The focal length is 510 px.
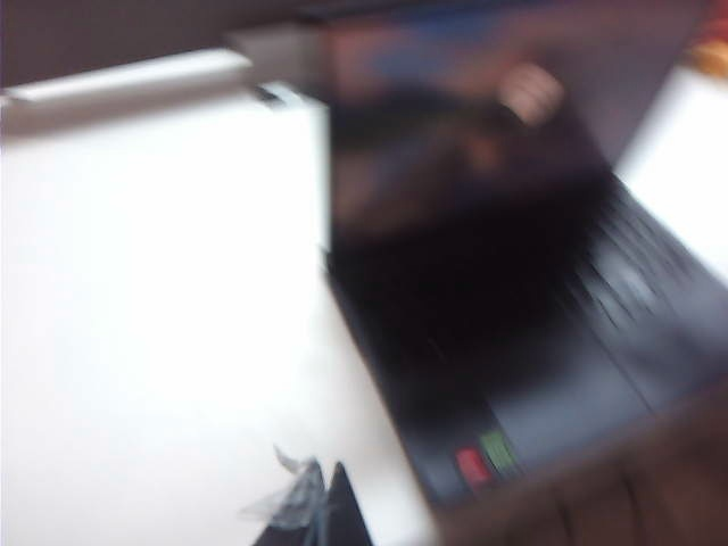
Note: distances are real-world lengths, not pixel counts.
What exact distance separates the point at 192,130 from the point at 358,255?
32.8 cm

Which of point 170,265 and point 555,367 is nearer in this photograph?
point 555,367

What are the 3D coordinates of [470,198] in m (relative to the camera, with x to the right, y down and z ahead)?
(0.095, -0.074, 0.506)

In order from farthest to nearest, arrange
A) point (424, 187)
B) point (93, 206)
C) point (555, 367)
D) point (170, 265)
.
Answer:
point (93, 206) → point (170, 265) → point (424, 187) → point (555, 367)

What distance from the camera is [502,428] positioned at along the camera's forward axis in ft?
1.279

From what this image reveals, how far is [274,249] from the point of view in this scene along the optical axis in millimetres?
534

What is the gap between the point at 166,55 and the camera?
72.5 cm

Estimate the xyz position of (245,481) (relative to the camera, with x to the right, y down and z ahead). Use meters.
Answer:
(-0.093, 0.151, 0.377)

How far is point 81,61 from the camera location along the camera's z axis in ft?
2.259

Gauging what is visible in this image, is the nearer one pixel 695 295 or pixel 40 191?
pixel 695 295

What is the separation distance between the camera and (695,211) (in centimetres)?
58.5

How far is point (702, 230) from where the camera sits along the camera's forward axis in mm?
565

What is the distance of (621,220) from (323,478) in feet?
1.305

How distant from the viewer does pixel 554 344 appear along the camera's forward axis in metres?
0.441

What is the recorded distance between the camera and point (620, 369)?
0.427m

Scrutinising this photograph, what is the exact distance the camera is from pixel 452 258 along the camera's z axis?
502 mm

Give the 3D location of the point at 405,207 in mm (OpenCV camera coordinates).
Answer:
(29, -62, 476)

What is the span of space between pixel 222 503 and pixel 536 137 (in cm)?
39.6

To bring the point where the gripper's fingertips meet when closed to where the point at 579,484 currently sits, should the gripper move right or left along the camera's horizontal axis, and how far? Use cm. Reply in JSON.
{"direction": "right", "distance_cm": 15.6}

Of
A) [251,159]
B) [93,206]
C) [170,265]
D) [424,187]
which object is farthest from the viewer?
[251,159]

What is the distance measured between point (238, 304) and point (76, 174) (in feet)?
0.953

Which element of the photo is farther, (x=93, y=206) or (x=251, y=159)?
(x=251, y=159)

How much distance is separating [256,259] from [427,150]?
210 mm

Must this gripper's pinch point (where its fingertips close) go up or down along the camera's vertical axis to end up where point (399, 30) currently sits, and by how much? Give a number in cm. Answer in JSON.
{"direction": "up", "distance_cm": 18.8}

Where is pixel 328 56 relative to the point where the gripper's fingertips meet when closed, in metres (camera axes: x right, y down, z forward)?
(-0.018, -0.171, 0.220)

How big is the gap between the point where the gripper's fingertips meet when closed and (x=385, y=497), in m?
0.301

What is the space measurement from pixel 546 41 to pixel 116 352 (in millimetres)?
428
